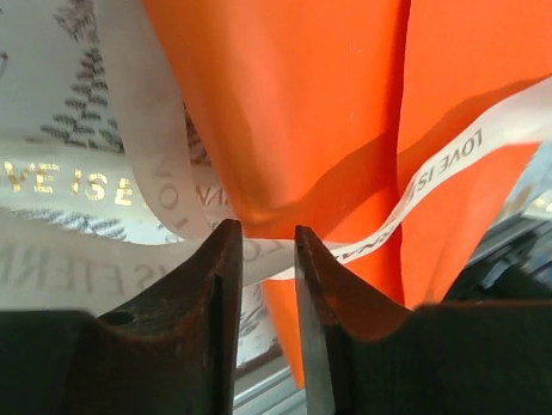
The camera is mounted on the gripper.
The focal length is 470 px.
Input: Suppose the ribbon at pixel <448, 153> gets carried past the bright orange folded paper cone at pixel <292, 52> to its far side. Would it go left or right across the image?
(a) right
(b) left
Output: b
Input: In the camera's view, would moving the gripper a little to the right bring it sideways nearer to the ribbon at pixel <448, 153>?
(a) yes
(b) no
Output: a
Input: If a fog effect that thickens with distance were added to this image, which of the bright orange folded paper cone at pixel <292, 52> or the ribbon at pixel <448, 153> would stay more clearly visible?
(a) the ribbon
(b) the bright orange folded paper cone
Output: b
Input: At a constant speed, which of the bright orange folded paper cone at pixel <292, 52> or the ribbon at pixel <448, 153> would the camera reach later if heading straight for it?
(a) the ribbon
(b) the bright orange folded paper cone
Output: a
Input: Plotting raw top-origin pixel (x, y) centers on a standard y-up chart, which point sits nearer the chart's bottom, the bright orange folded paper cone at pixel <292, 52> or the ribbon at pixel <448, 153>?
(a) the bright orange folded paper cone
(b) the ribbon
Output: a
